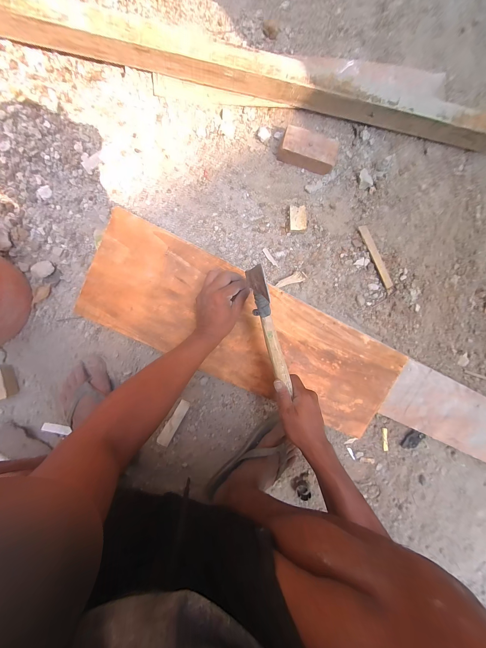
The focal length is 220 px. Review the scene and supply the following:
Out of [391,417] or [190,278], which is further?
[391,417]

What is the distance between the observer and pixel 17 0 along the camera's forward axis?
36.9 cm

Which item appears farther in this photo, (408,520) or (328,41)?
(408,520)

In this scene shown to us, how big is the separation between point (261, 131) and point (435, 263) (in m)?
0.53

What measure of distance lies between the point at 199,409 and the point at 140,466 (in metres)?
0.18

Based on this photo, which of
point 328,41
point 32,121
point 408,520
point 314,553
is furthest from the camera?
point 408,520

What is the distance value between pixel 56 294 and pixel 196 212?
1.113 feet

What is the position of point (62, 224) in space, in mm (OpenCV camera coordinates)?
(-372, -206, 462)

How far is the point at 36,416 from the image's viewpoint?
1.547 ft

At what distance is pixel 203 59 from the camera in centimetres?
41.9

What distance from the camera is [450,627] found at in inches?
6.08

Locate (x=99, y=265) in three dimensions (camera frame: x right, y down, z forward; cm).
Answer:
(-28.5, -11.7, 44.3)

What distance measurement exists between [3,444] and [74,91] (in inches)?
27.62

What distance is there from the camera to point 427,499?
591mm

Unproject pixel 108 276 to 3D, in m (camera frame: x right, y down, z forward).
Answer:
(-0.268, -0.094, 0.445)

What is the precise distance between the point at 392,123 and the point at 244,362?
0.64 metres

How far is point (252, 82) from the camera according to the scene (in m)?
0.46

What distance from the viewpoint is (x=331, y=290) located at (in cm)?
54.0

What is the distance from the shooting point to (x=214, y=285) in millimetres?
412

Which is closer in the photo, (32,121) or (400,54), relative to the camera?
(32,121)

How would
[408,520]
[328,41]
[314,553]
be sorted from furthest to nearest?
[408,520] → [328,41] → [314,553]

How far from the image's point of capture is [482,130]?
1.676ft

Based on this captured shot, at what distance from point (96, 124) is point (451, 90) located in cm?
88.0
